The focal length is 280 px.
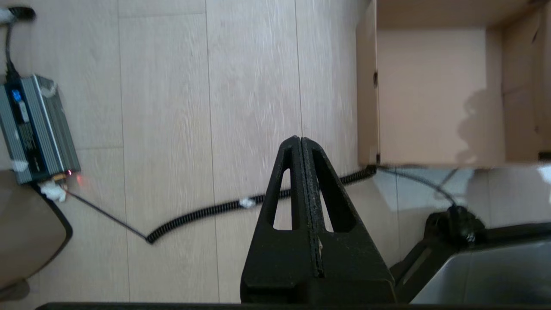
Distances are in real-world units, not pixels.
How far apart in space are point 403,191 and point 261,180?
0.33 meters

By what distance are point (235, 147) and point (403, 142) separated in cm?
38.6

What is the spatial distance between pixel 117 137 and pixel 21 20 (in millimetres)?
351

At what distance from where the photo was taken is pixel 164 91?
2.123 feet

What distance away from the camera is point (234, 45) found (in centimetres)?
64.8

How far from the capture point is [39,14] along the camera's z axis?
2.096 ft

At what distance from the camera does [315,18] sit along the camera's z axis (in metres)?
0.65

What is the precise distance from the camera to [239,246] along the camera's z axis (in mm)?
648

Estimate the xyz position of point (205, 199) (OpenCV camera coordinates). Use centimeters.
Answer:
(-16.4, 9.6, 64.8)

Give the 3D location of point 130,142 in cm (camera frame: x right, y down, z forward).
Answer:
(-34.1, -3.9, 64.7)

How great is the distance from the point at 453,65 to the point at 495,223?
0.38 meters

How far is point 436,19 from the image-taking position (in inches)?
23.43

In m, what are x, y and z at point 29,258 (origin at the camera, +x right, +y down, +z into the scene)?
(-0.519, 0.210, 0.578)

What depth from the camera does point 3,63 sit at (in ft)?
2.08

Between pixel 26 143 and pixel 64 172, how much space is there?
9.7cm

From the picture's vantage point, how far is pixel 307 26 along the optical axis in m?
0.65

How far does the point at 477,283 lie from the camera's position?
1.248ft

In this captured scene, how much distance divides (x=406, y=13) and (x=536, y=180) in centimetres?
48.4
